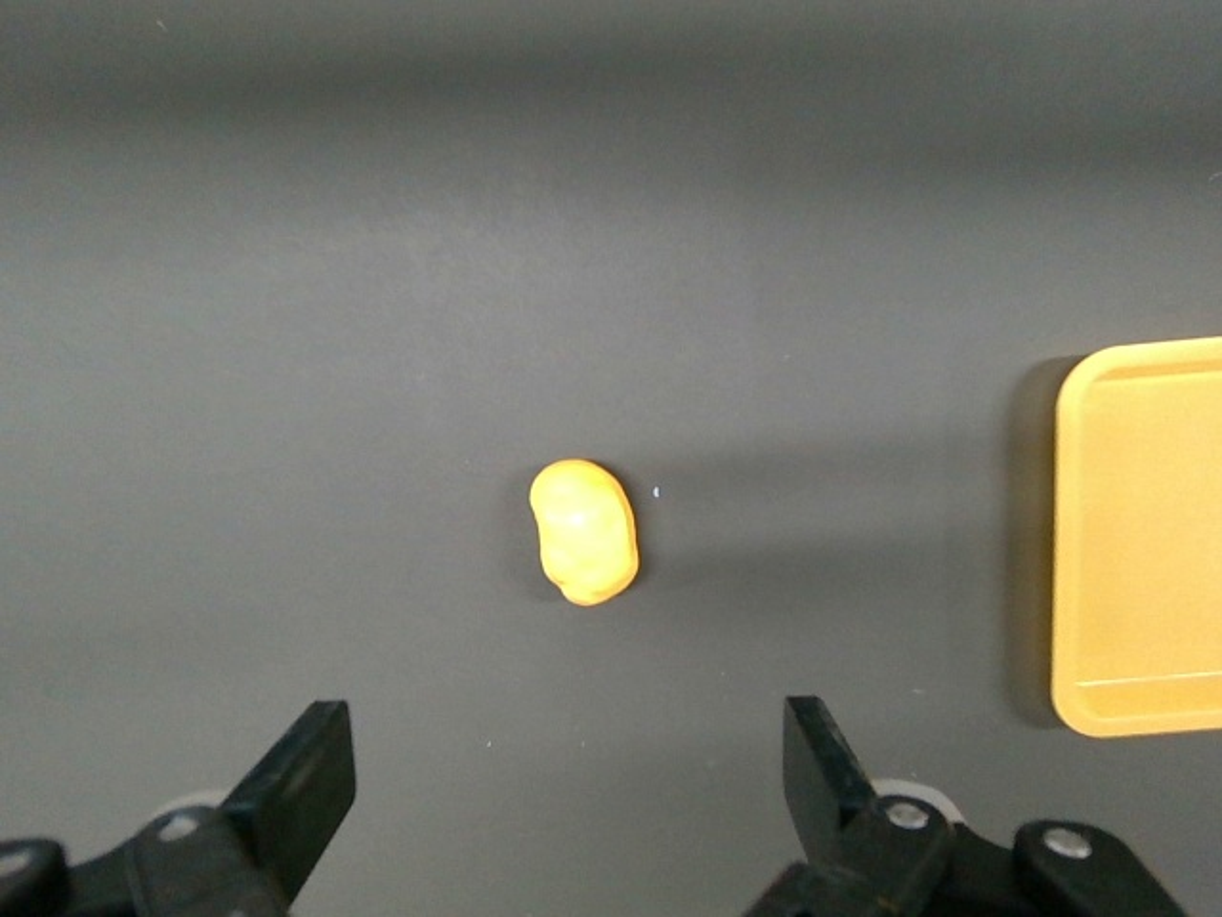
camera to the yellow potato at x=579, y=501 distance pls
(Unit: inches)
17.7 inches.

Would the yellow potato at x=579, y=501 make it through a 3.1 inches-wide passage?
Yes.

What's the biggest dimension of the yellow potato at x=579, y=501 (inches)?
3.6 inches.

